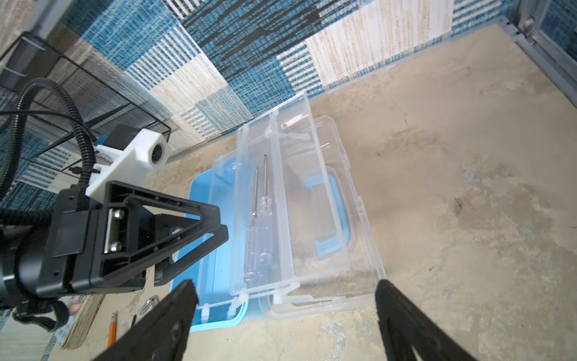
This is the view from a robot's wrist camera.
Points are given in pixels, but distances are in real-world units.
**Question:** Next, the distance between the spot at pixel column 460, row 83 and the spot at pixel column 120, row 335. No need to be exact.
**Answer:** 799 millimetres

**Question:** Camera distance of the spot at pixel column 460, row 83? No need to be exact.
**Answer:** 322 millimetres

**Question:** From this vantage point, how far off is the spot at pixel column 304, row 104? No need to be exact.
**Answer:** 293 millimetres

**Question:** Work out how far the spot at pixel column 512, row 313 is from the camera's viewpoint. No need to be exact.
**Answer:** 194 millimetres

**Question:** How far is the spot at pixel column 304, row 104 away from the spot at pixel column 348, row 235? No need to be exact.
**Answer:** 190 millimetres

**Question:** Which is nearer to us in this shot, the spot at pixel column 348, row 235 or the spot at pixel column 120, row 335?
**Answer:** the spot at pixel column 348, row 235

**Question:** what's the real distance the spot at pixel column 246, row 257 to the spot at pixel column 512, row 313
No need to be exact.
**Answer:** 265 millimetres

